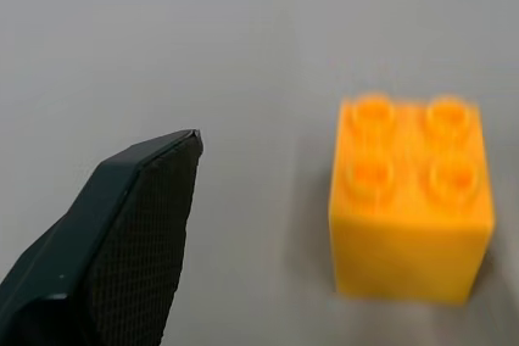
width (the orange-yellow cube)	3.4 centimetres
range to the orange-yellow cube	9.9 centimetres
the orange-yellow cube actual length	4.9 centimetres
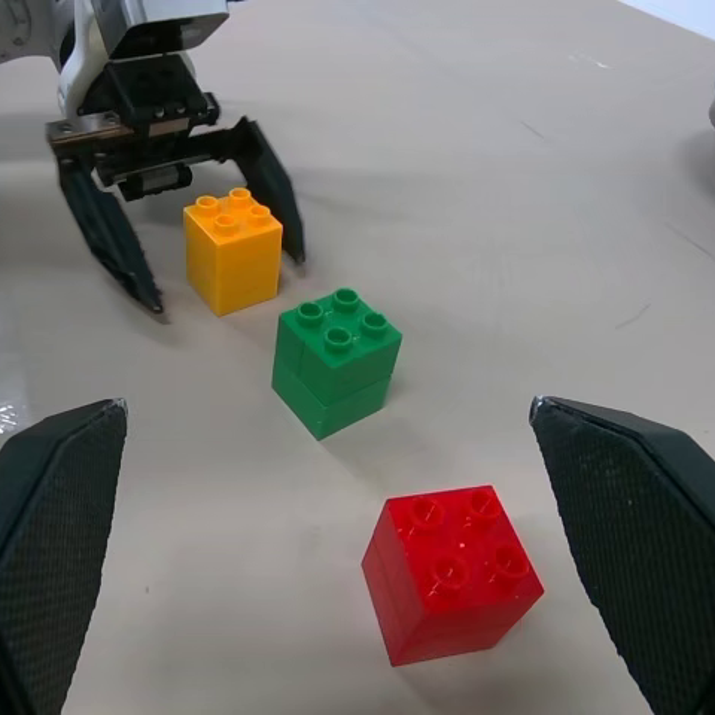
width (the green cube @ (337,361))	4.9 centimetres
range to the green cube @ (337,361)	18.4 centimetres
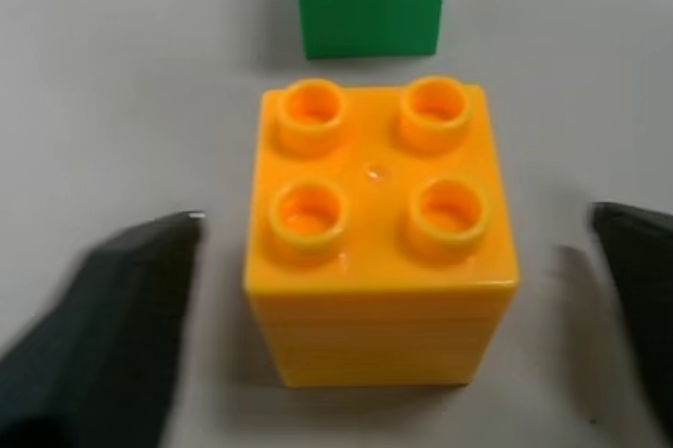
range to the orange-yellow cube	7.8 centimetres
